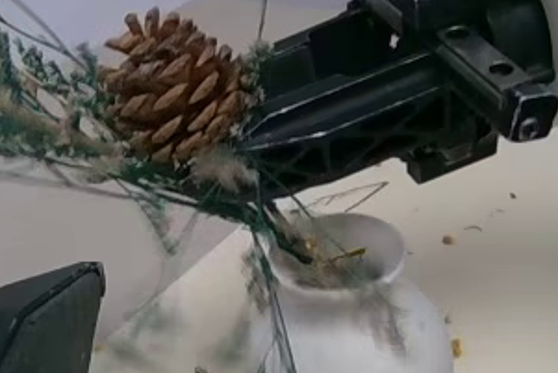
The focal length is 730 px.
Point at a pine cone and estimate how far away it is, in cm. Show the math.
Location: (178, 91)
Edge pixels: (111, 39), (227, 137)
Size in pixels = √((227 - 111)² + (137 - 39)²) = 152 px
Real size ≈ 3.8 cm
Depth = focal length × real size / size in pixels = 730 × 3.8 / 152 = 18.2 cm
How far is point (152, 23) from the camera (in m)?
0.179
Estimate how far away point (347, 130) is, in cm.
18.5
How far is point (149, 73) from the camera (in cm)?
17.8
